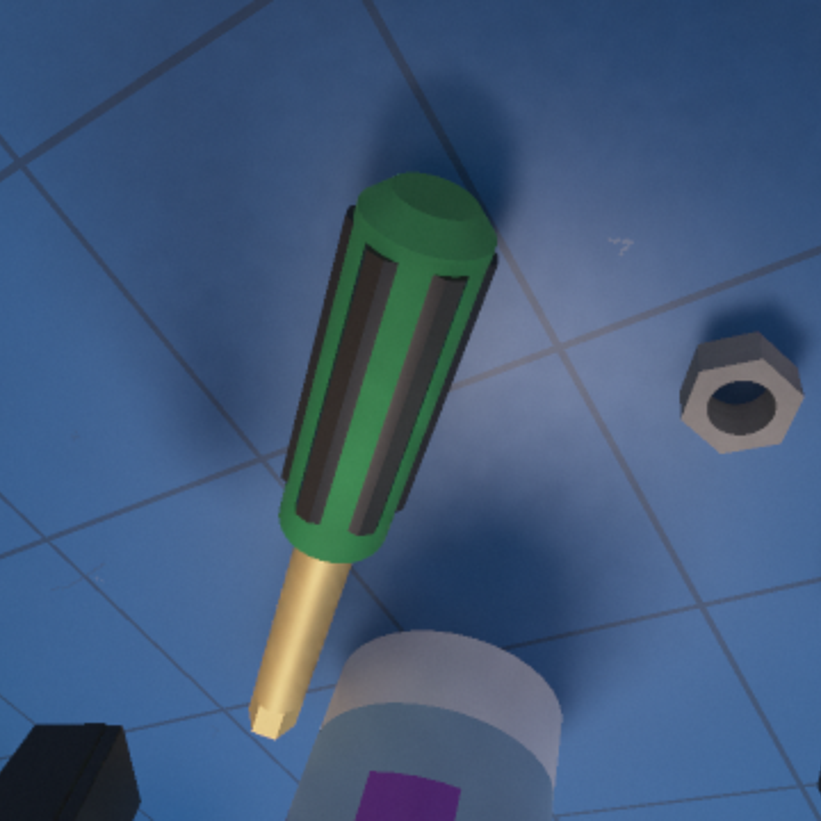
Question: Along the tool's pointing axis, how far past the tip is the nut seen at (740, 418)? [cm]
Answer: 1.4 cm

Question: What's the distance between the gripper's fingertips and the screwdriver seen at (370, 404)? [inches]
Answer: 2.0 in

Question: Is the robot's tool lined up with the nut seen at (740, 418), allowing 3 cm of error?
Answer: No

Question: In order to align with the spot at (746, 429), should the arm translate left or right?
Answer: Right

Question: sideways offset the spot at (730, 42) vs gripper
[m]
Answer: Right 0.026 m

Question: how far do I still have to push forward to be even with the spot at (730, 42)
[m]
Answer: 0.009 m

